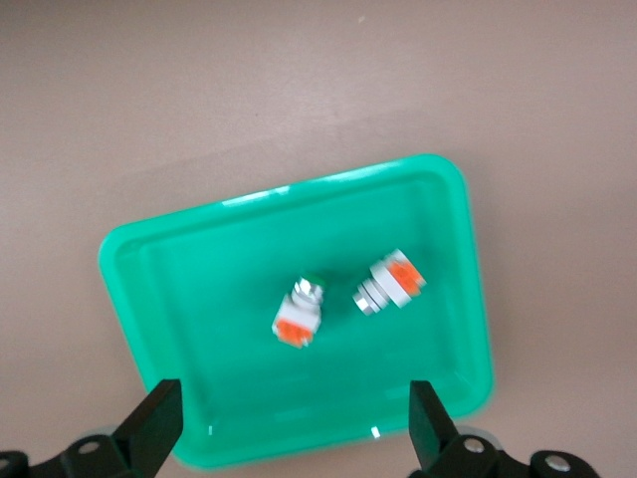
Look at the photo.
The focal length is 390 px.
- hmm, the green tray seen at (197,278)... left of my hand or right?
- left
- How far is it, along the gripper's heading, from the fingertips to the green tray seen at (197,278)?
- roughly 21.4 centimetres
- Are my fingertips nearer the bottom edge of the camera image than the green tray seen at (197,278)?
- yes
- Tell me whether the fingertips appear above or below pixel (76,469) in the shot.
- above
